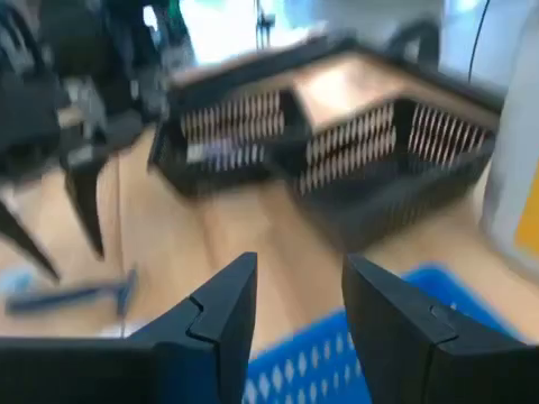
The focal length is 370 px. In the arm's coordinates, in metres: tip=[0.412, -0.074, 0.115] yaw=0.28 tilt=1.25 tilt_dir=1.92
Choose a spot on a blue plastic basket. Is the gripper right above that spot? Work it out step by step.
Blue plastic basket: pixel (305, 372)
Where the gripper would land: below the picture
Offset right in the picture ≈ -0.014 m
Offset up in the picture ≈ 0.012 m
Picture right, in the arm's axes = (cos(yaw), sin(yaw)) = (cos(0.28), sin(0.28)) = (0.961, 0.276)
Picture up, in the arm's axes = (-sin(yaw), cos(yaw)) = (-0.276, 0.961)
Move = offset right × picture right + offset up × picture up = -0.014 × (0.961, 0.276) + 0.012 × (-0.276, 0.961) = (-0.017, 0.008) m
Goal = tip + move = (0.412, -0.074) + (-0.017, 0.008) = (0.395, -0.066) m
Distance to move = √((-0.017)² + 0.008²) = 0.019 m
Lined up (within 0.02 m)? 0.019 < 0.02, so yes
